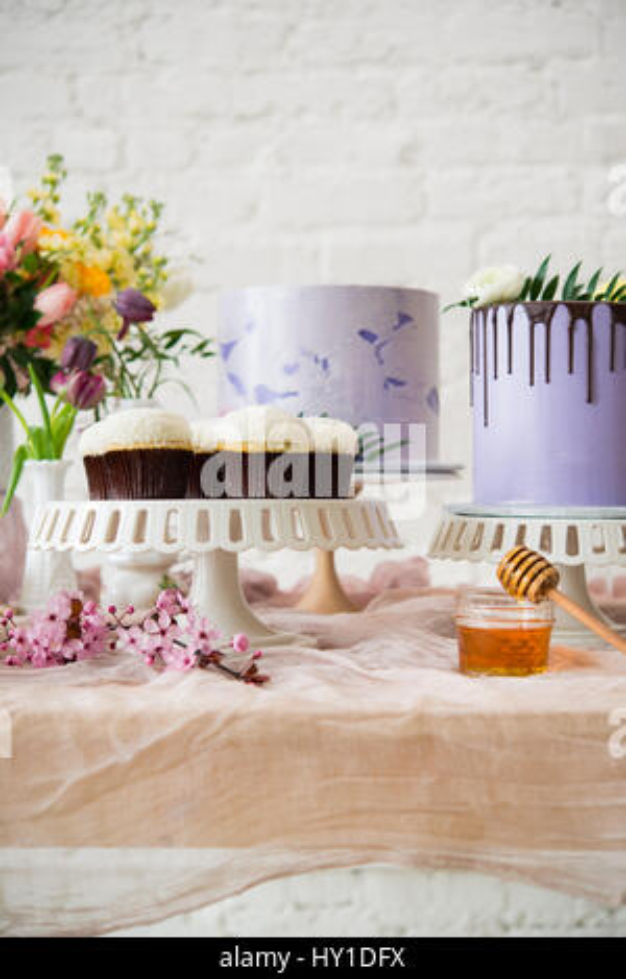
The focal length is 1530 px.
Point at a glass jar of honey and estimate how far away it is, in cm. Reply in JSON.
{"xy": [501, 633], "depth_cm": 98.7}
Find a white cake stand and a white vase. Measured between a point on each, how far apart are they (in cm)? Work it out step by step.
White cake stand: at (218, 541), depth: about 101.3 cm
White vase: at (44, 562), depth: about 129.2 cm
Difference in the image plane: about 16.6 cm
Depth difference = 129.2 - 101.3 = 27.9 cm
Straight-line distance = sqrt(difference in the image plane^2 + depth difference^2) = sqrt(16.6^2 + 27.9^2) = 32.5 cm
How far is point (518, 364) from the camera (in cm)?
110.4
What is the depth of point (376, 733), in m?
0.883
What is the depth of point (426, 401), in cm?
130.3
